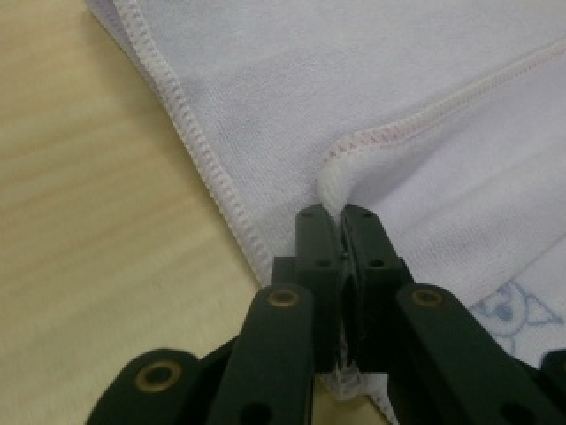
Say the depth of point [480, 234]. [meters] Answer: roughly 0.12 m
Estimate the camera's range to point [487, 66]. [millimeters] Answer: roughly 167 mm
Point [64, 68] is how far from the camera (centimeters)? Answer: roughly 14 cm
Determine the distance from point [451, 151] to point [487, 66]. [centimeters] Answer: roughly 6 cm
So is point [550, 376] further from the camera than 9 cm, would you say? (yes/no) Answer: no
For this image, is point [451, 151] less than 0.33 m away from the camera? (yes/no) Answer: yes
